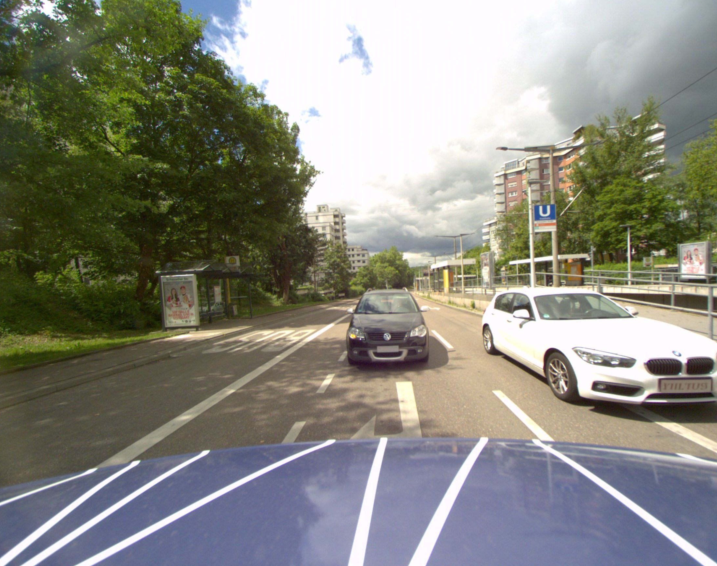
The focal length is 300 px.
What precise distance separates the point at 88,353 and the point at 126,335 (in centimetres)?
534

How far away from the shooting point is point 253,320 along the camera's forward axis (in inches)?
658

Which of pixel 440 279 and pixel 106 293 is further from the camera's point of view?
pixel 440 279

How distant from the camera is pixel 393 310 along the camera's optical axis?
27.8ft

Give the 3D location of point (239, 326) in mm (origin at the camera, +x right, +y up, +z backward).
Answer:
(-5308, -2005, -14076)

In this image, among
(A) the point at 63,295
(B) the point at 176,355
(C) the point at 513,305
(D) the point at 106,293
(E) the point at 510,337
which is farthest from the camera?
(D) the point at 106,293

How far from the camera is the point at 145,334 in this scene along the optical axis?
13687 millimetres

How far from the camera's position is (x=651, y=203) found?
34.0 m

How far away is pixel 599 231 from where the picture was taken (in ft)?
124

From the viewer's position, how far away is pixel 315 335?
433 inches

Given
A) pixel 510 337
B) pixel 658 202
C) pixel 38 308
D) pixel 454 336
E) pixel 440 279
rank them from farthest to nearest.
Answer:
pixel 658 202, pixel 440 279, pixel 38 308, pixel 454 336, pixel 510 337

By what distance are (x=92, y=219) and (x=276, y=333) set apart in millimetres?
6264

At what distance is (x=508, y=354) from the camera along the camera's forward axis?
16.6ft

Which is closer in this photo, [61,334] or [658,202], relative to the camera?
[61,334]

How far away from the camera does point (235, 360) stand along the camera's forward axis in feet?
25.0

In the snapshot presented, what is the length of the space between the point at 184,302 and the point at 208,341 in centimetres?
284

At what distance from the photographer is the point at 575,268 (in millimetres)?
23605

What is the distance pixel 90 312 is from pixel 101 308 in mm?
405

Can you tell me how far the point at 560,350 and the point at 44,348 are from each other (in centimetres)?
1461

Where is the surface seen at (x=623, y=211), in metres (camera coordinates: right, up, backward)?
(34.81, 9.34, -35.99)

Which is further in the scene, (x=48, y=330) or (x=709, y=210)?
(x=709, y=210)

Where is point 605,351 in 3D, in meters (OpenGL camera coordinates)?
(2.92, -0.81, -3.22)

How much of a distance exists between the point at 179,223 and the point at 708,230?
65.7m
